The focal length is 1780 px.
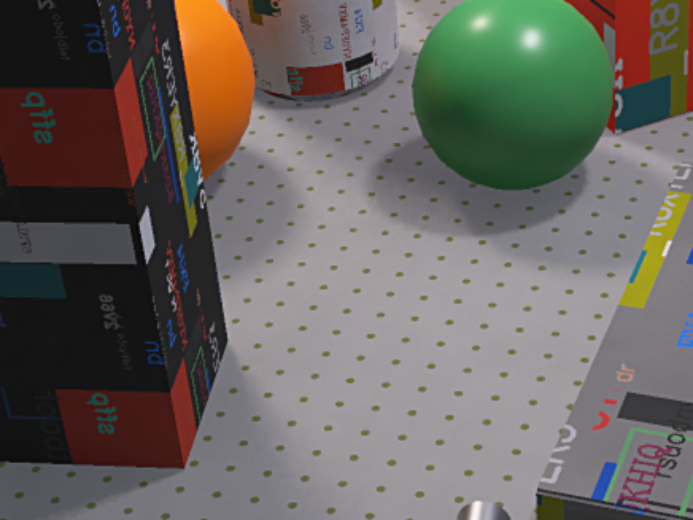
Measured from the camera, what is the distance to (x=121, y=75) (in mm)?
437

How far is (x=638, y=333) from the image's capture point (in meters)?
0.506

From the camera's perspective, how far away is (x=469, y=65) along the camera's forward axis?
56.5 centimetres

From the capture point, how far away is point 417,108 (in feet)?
1.929

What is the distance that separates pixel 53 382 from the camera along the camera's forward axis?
19.24 inches

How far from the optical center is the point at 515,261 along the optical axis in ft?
1.870
